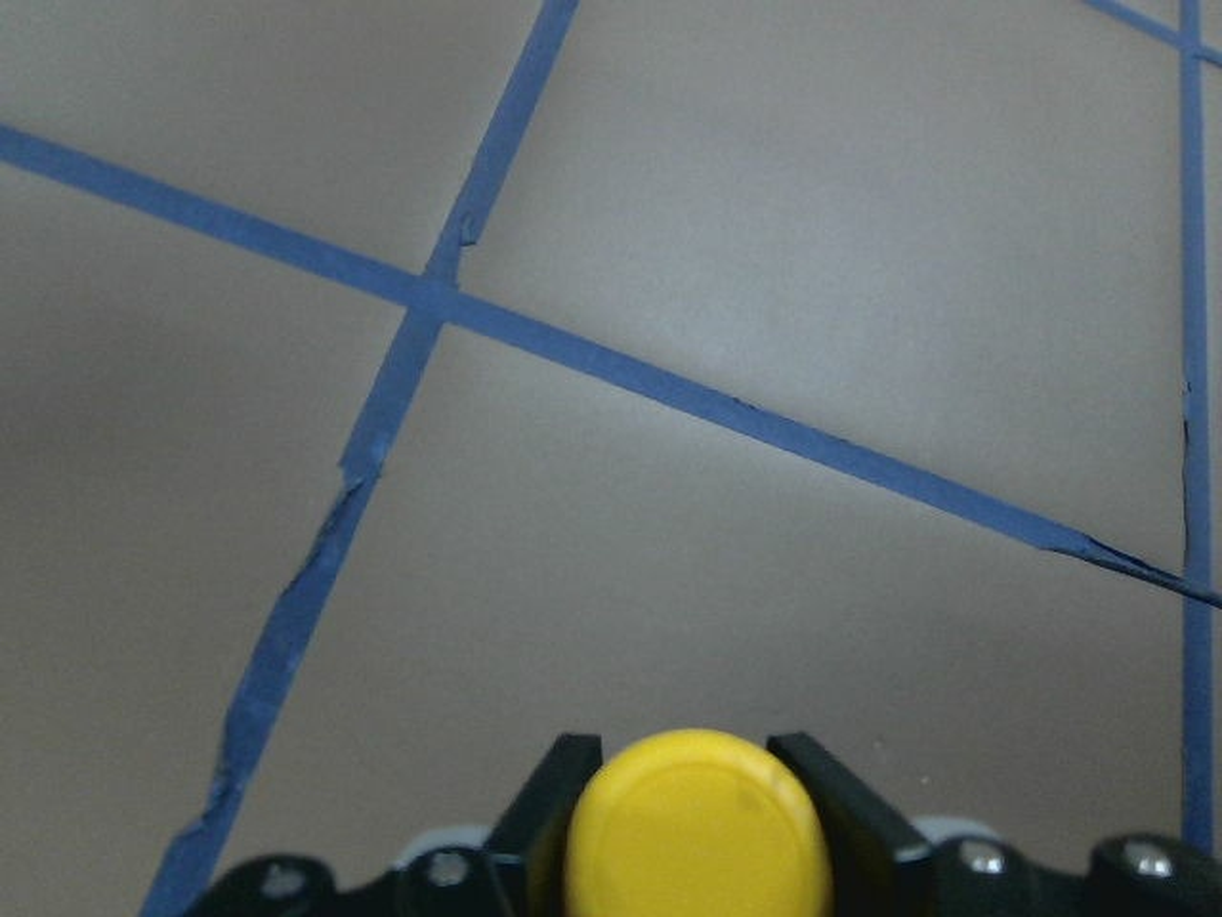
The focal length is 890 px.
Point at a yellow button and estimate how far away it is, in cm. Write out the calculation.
Position in the image: (697, 826)
Endpoints: (573, 823), (818, 823)
Size in the image = 818 − 573 = 245 px
True size ≈ 3.3 cm
Distance = focal length × true size / size in the image = 890 × 3.3 / 245 = 12.0 cm
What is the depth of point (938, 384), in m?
0.268
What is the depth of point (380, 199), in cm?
24.1
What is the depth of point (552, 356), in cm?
23.7
